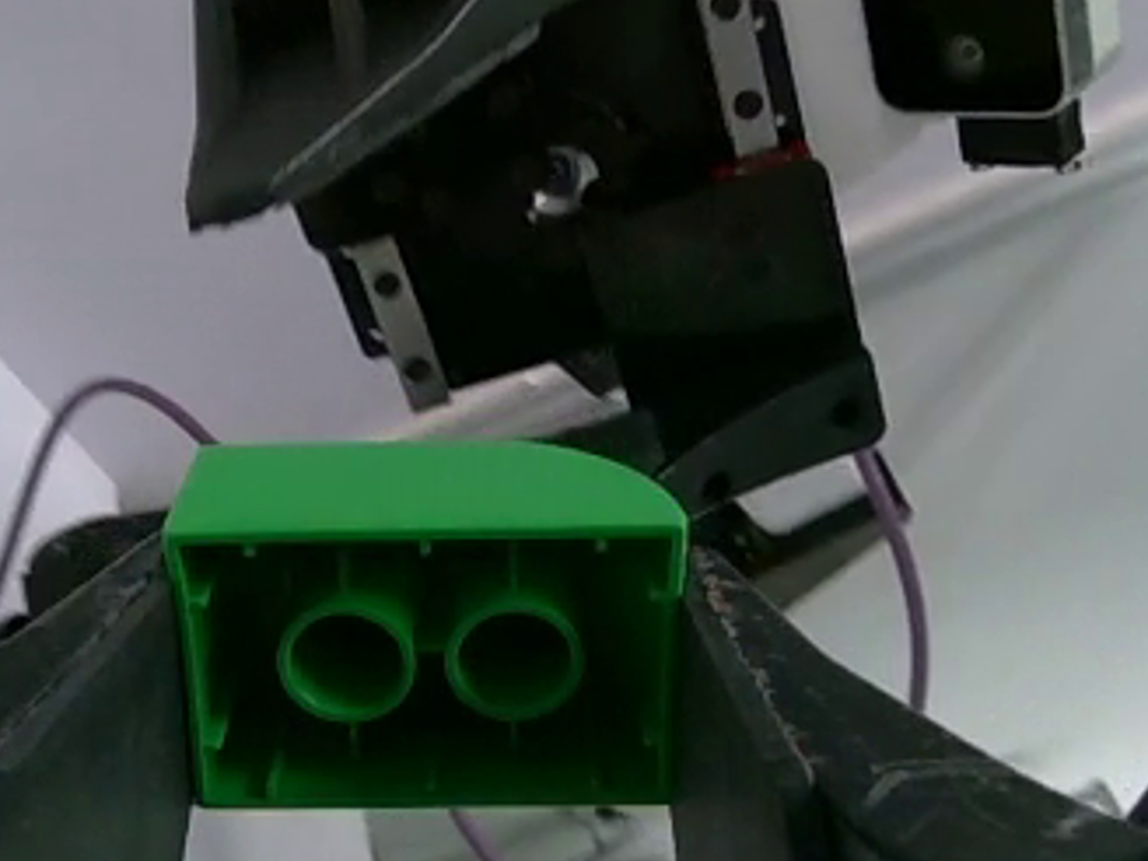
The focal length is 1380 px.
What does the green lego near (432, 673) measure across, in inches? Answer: 1.6 inches
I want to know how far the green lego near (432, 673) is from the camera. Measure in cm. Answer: 13.7 centimeters
